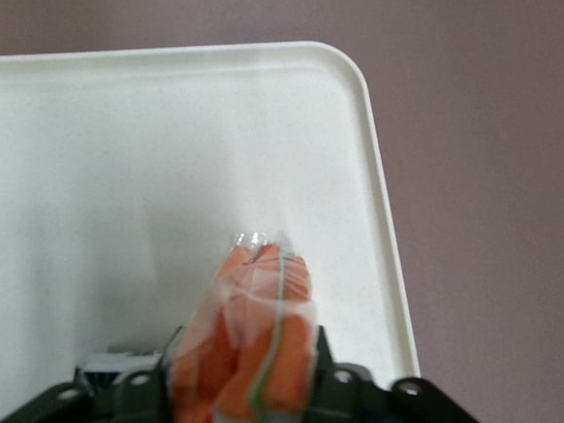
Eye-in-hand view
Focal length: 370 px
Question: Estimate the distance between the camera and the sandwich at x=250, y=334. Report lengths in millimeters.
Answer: 114 mm

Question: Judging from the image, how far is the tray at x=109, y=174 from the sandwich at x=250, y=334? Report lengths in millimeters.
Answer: 140 mm

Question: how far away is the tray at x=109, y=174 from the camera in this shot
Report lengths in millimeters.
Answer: 206 mm

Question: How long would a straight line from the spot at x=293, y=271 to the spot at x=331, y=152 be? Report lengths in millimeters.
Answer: 93 mm

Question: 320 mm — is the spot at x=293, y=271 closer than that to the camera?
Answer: Yes

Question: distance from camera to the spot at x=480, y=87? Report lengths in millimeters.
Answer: 255 mm

